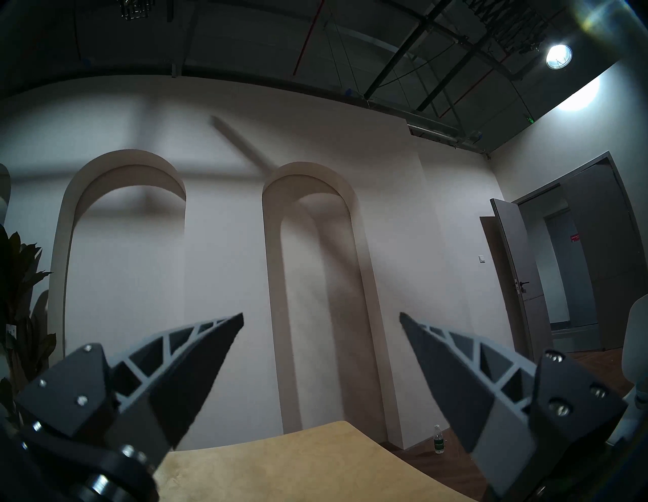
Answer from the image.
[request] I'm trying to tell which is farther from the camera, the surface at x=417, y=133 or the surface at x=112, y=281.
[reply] The surface at x=417, y=133, I'd say.
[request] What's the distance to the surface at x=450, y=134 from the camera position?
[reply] About 3.27 m.
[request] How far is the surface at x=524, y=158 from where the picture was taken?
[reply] Somewhere near 3.00 m.
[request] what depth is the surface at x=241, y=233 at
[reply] 1.58 m.
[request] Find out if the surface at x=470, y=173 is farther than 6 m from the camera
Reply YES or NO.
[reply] NO
